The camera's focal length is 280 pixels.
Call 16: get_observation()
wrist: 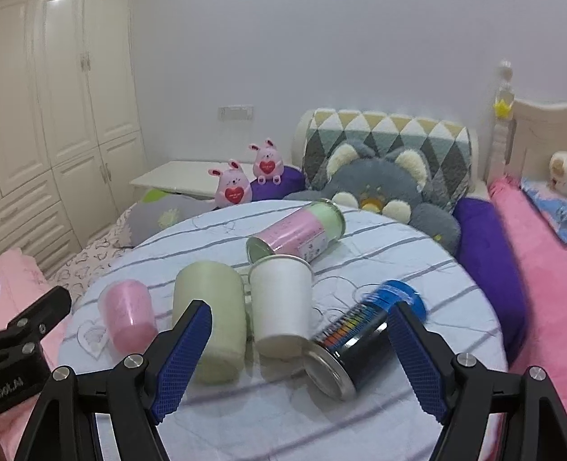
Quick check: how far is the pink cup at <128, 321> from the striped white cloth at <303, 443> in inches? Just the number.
7.7
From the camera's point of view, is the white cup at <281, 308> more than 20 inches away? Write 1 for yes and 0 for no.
0
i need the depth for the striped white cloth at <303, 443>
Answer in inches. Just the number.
6.8
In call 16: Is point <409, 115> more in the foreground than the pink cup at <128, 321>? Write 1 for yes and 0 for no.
0
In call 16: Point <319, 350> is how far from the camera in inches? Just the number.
7.6
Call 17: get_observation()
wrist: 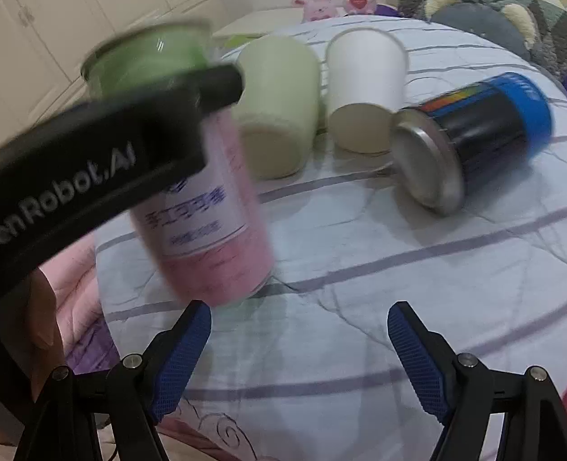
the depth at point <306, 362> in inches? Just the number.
5.1
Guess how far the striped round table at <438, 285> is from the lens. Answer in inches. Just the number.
5.0
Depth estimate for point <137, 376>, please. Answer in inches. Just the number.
2.6
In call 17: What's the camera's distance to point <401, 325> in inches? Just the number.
3.7
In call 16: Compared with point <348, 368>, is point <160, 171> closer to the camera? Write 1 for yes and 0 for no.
0
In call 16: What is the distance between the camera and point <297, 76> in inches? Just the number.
45.5
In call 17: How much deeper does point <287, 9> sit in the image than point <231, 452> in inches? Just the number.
44.1
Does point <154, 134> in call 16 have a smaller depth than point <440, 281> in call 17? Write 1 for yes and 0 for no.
0
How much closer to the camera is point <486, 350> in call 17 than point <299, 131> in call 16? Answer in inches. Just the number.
39.9
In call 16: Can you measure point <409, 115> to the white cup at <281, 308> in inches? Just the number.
42.7
